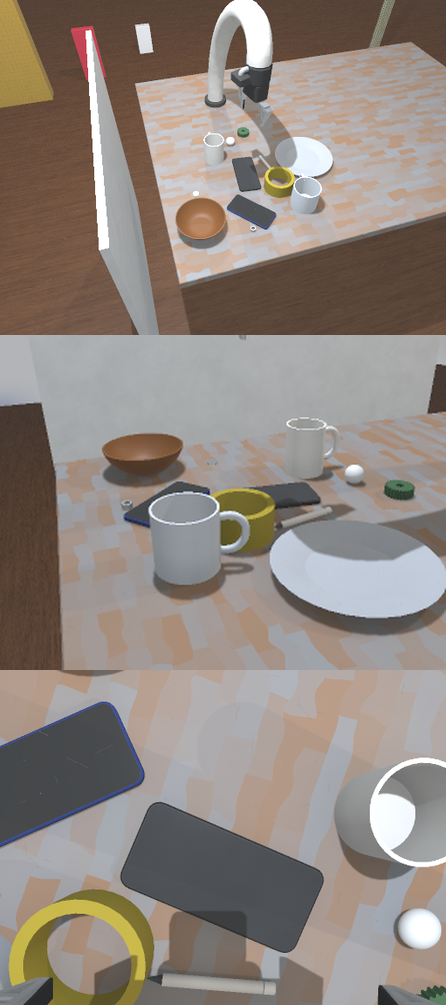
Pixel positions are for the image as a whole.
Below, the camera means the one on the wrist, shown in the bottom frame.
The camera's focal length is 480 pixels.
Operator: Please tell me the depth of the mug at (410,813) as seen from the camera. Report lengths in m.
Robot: approx. 0.382 meters
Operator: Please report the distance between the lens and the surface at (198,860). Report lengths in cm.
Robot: approx. 37.6 centimeters
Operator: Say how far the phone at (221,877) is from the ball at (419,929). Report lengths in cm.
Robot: approx. 15.6 centimeters
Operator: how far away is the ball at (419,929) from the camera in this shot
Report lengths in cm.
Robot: approx. 35.9 centimeters
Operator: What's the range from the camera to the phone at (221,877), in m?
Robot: approx. 0.377 meters
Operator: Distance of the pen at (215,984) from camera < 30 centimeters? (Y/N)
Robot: N
